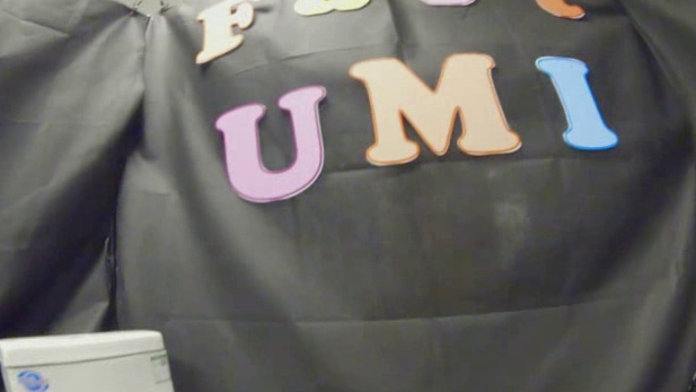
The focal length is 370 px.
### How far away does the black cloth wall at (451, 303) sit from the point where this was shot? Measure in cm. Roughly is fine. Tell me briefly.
68 centimetres from the camera.

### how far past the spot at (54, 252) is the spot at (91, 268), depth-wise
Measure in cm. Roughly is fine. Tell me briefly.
Something like 11 centimetres.

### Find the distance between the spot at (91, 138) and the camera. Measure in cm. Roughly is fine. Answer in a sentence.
It's about 83 centimetres away.

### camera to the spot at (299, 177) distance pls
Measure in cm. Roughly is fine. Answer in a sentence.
I'd say 81 centimetres.

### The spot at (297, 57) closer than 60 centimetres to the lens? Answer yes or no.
No

